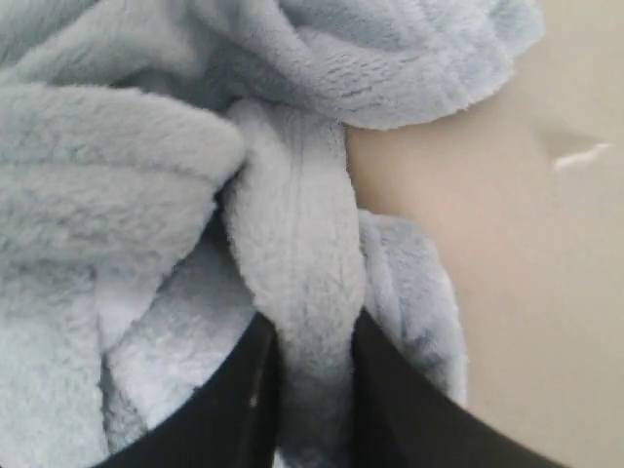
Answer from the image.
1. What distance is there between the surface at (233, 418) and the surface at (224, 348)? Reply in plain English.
The actual distance between the surface at (233, 418) and the surface at (224, 348) is close to 58 mm.
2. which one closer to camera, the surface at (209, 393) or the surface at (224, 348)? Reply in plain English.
In the comparison between the surface at (209, 393) and the surface at (224, 348), the closer to the camera is the surface at (209, 393).
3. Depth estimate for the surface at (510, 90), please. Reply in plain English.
The camera is separated from the surface at (510, 90) by 158 mm.
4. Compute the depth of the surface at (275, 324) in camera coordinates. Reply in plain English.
From where the picture was taken, the surface at (275, 324) is about 104 mm away.
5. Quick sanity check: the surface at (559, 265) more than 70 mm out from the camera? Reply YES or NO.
YES
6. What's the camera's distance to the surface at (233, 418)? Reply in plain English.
In this image, the depth of the surface at (233, 418) is roughly 70 mm.
